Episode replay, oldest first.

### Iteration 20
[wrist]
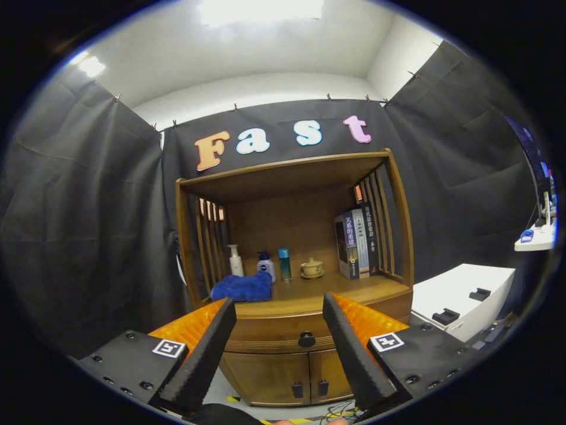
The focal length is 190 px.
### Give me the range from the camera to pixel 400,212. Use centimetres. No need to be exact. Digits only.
43

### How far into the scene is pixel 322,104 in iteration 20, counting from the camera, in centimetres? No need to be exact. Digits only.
155


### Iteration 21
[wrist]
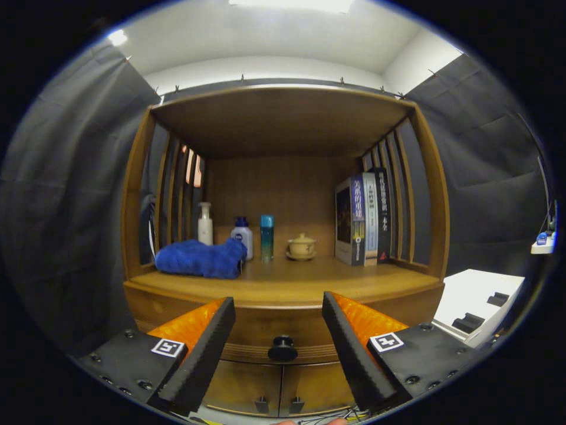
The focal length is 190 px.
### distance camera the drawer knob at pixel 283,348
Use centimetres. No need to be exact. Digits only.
20

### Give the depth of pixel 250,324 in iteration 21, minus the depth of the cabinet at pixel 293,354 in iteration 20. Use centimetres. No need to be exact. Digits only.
-13

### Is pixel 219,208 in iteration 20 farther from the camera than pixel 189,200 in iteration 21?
yes


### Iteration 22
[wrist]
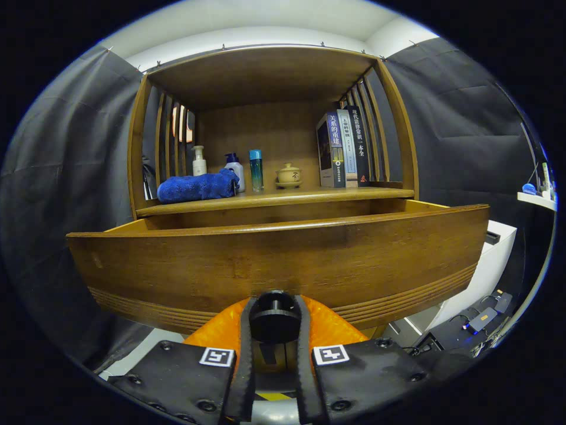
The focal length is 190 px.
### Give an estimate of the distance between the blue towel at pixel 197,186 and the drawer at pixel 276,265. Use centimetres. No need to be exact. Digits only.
32

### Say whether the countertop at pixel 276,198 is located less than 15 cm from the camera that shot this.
no


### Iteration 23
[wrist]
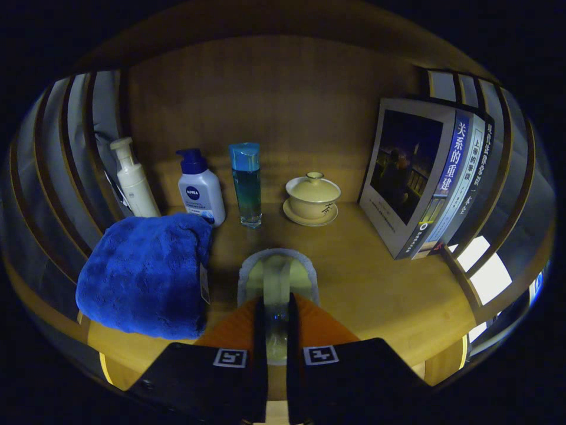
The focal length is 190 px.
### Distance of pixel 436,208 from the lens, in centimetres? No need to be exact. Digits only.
19

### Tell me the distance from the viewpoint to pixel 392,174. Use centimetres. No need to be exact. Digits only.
26

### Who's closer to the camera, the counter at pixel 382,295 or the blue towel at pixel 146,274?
blue towel


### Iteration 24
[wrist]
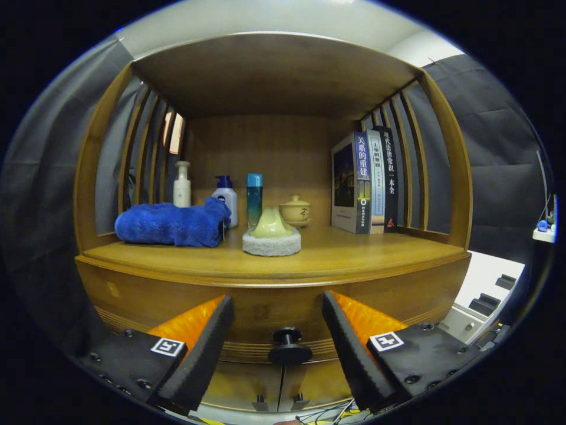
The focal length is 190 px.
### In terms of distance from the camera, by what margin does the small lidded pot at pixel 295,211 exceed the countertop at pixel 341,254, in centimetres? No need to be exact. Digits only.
24

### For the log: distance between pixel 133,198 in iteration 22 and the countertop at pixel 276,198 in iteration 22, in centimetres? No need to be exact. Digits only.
29

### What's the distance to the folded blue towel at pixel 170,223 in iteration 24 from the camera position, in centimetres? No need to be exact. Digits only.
24

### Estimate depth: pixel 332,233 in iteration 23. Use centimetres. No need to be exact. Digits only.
31

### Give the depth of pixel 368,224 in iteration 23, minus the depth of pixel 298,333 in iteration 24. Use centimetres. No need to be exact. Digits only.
18

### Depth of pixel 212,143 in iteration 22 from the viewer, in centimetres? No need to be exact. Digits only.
66

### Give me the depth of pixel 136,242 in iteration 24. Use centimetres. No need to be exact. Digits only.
23

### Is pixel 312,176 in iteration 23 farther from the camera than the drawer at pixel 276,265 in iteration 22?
yes

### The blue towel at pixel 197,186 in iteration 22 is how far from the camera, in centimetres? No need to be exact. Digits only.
39

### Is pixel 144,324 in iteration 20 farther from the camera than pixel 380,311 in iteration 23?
yes

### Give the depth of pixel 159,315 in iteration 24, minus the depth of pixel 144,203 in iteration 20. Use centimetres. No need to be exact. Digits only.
-91

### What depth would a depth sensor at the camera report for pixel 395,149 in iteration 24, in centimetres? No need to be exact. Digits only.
39

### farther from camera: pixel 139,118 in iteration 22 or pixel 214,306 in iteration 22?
pixel 139,118 in iteration 22

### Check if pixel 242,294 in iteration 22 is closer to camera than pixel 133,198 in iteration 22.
yes

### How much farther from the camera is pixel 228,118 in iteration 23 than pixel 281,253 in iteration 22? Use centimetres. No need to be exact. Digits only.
14

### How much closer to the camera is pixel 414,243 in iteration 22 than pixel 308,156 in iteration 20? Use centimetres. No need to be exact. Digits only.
126

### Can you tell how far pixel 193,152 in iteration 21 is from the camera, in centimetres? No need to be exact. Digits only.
56

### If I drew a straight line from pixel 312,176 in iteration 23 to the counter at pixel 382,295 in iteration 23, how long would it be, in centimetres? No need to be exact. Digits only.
23

